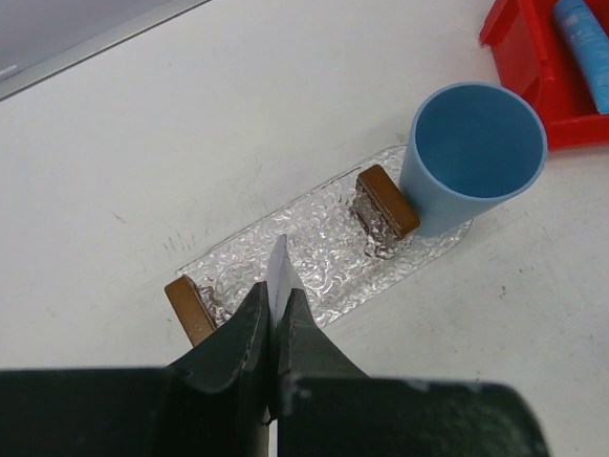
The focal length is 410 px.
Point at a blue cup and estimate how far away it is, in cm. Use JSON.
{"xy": [476, 152], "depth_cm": 33.1}
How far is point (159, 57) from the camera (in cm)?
45.1
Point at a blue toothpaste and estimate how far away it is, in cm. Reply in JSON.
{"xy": [606, 71], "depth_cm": 37.5}
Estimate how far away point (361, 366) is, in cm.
36.2
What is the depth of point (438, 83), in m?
0.429
